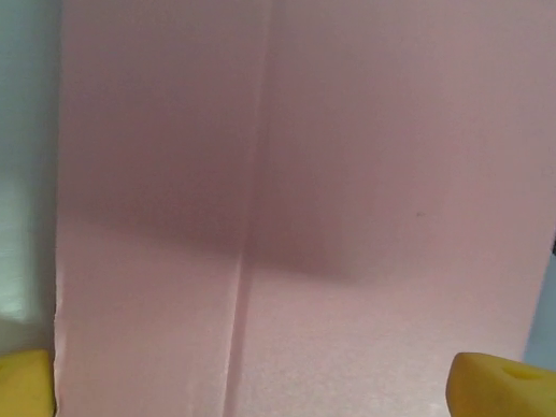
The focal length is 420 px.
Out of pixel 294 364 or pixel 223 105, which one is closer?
pixel 223 105

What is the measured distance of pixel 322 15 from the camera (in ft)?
0.330

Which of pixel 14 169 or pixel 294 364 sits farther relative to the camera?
pixel 294 364

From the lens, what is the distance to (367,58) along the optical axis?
0.355 ft

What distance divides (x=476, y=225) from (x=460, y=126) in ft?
0.107

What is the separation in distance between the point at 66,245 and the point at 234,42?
0.058 m

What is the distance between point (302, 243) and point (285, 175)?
1.9 centimetres

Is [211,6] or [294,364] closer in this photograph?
[211,6]

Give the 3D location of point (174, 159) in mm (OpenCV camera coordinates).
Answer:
(-23, -11, 93)

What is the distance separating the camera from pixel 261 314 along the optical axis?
0.110 meters

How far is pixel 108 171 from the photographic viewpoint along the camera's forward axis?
0.289ft

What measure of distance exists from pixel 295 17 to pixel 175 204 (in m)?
0.051

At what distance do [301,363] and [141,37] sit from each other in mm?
93

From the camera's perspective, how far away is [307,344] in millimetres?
118

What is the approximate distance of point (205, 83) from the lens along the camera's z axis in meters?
0.093

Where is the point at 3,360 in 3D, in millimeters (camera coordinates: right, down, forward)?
(-54, 30, 79)

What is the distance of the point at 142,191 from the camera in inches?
3.60

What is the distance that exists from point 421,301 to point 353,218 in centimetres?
3.9

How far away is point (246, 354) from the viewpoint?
0.111 m

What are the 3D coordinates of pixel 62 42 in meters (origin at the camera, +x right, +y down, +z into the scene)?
(-0.043, -0.033, 0.081)

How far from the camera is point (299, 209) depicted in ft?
0.356
